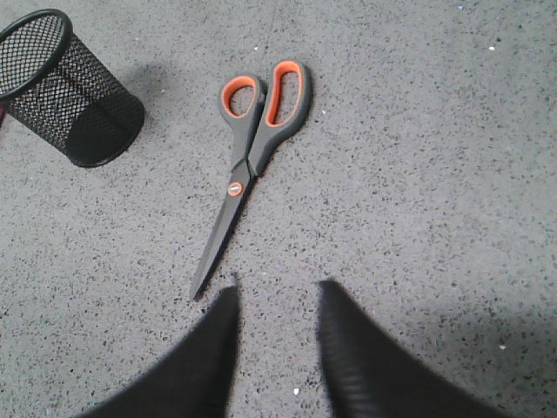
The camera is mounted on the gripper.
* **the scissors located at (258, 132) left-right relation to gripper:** Left.
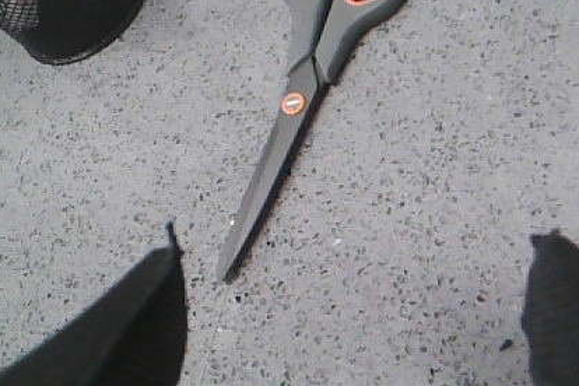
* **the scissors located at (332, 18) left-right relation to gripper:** Left.
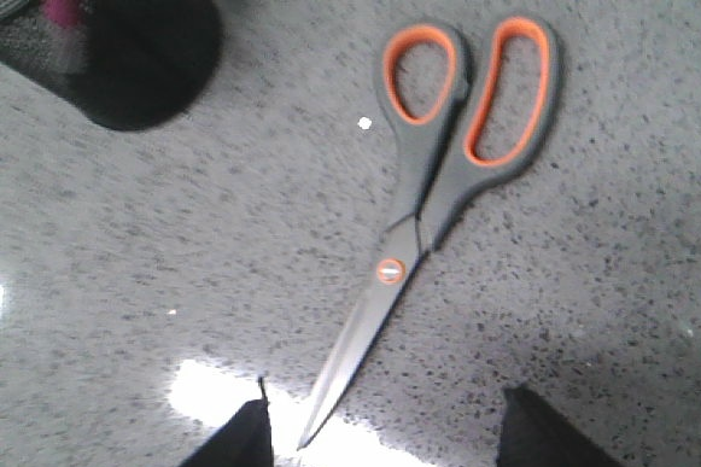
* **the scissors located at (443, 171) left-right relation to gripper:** Right.
